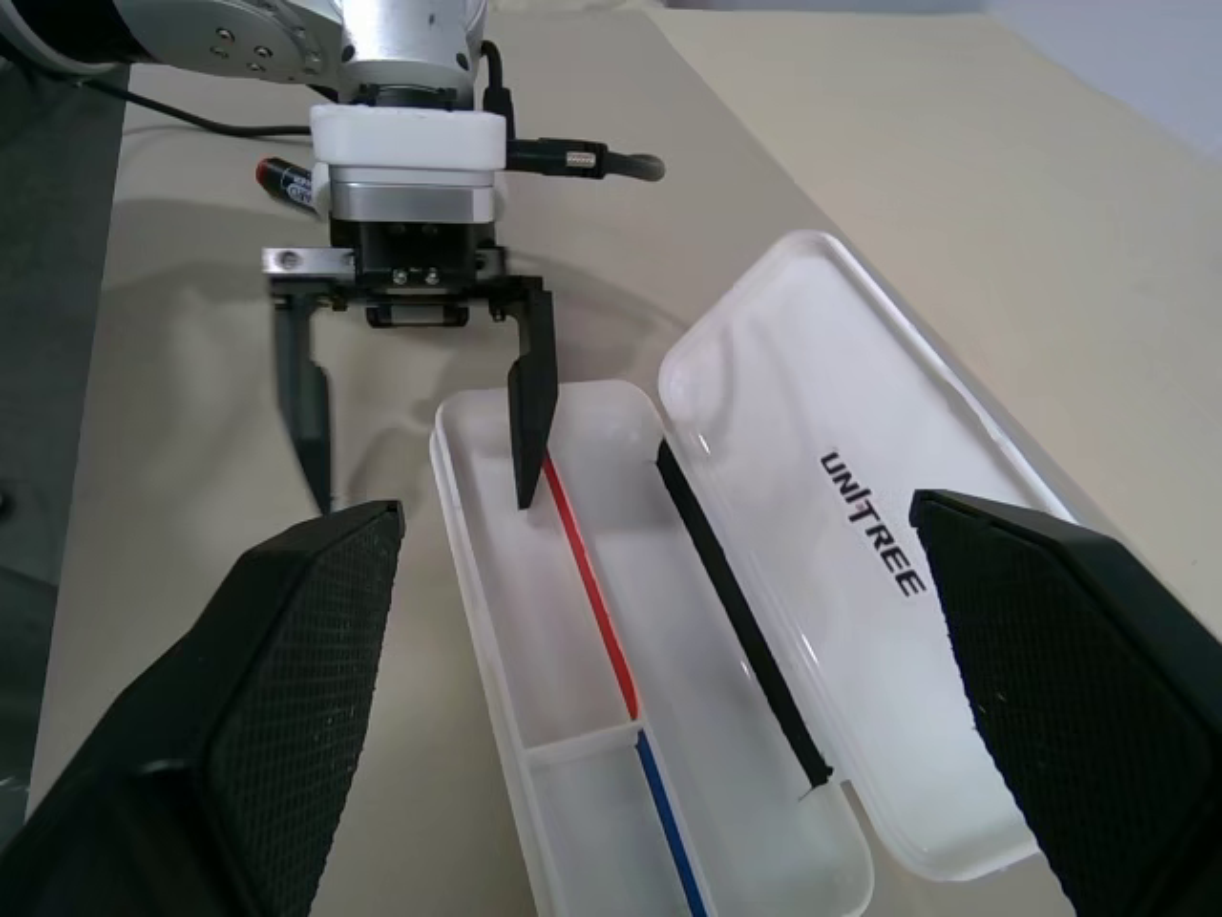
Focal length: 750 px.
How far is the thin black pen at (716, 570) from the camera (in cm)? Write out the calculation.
Physical span ≈ 13.8 cm
Edge pixels: (658, 452), (822, 784)
Span in pixels = sqrt((822 - 658)^2 + (784 - 452)^2) = 370 px
Depth = focal length * physical span / span in pixels = 750 * 13.8 / 370 = 28.0 cm
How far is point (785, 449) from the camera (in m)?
0.25
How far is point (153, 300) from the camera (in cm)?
33.9
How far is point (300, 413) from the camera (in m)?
0.24
